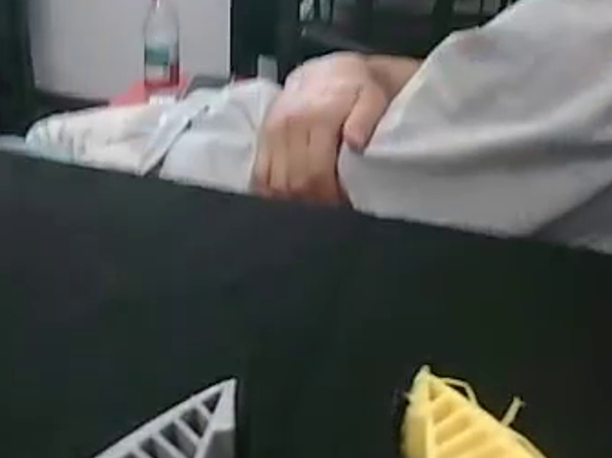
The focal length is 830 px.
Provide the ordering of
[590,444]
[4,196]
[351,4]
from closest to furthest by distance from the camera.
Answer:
1. [590,444]
2. [4,196]
3. [351,4]

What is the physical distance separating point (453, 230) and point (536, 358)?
0.115 meters

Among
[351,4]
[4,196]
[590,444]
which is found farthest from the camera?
[351,4]

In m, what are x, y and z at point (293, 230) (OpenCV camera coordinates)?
(-0.007, 0.001, 0.456)

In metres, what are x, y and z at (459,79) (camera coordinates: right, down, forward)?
(0.095, -0.092, 0.515)

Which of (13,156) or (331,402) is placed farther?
(13,156)

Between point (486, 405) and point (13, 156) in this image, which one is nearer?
point (486, 405)

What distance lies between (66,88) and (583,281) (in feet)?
6.700

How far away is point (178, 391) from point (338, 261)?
13.0 cm

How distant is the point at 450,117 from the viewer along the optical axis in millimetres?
524

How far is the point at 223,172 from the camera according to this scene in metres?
0.675

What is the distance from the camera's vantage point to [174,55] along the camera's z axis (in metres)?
1.328

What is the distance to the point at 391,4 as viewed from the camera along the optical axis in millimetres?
1160

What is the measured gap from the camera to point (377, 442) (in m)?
0.318

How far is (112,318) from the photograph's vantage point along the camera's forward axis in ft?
1.215

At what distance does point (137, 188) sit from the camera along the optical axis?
481 mm

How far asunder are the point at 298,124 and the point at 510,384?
0.285 metres

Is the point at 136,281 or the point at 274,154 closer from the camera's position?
the point at 136,281

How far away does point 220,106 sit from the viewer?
772 mm

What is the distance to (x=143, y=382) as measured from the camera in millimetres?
335

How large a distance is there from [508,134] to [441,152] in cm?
4.3

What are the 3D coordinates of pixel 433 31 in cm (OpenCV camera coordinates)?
(17.6, -27.1, 114.9)

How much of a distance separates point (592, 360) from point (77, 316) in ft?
0.763
